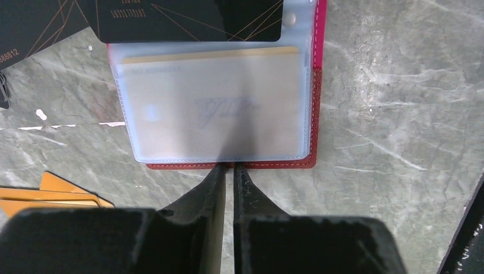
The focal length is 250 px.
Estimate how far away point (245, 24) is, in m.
0.102
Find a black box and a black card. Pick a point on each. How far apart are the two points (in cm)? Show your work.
Black box: pixel (39, 22), depth ≈ 12.0 cm
Black card: pixel (126, 21), depth ≈ 10.4 cm
Offset in the image plane ≈ 5.1 cm
Depth offset = 12.0 − 10.4 = 1.6 cm
Distance = √(offset in the image plane² + depth offset²) = √(5.1² + 1.6²) = 5.3 cm
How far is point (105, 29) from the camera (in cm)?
10.7
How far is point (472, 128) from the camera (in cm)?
12.4
